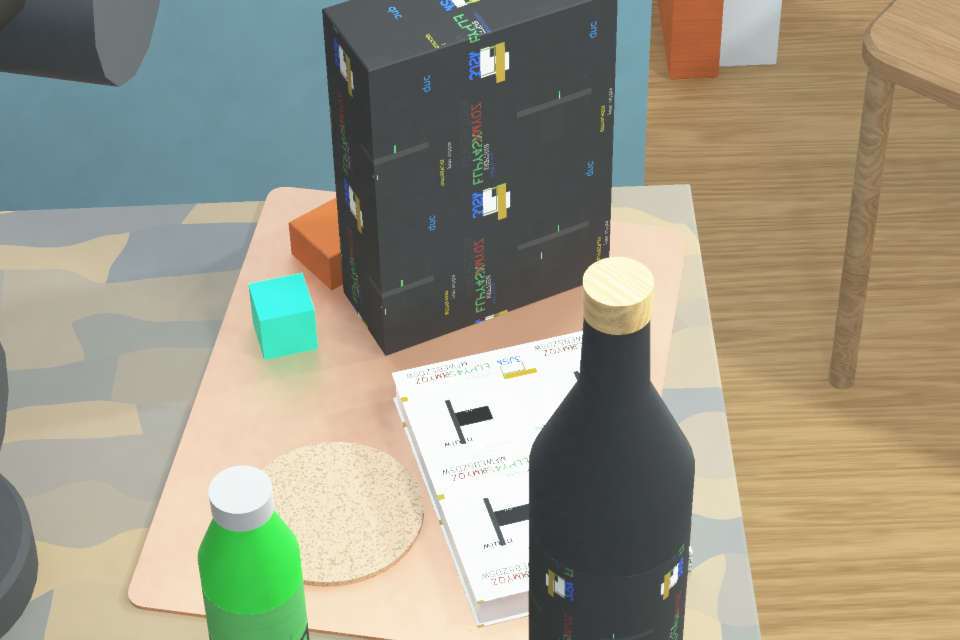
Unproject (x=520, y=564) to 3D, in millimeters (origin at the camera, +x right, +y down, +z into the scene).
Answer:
(21, 129, 1269)

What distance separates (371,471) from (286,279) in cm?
13.9

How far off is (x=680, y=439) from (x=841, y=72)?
6.379 feet

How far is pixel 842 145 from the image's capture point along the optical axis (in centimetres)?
286.6

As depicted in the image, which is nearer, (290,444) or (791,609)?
(290,444)

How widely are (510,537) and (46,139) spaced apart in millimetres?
754

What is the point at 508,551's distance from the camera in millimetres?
1275

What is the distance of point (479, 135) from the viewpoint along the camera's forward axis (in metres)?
1.326

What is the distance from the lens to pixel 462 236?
137.2 cm

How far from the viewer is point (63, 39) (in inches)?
44.52

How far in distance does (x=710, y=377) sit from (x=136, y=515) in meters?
0.339

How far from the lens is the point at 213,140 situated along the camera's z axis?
74.86 inches

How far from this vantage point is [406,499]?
1.325m

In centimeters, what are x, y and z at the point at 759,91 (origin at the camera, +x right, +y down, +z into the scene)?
(34.1, -27.9, 293.9)

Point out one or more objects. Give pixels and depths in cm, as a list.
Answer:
- coaster (346, 510): 132.0 cm
- bottle (611, 482): 106.4 cm

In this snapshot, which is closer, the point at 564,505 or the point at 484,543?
the point at 564,505

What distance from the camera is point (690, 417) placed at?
1.375 metres

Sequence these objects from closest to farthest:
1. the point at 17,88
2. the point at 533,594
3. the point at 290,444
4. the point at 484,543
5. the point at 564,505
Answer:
the point at 564,505, the point at 533,594, the point at 484,543, the point at 290,444, the point at 17,88
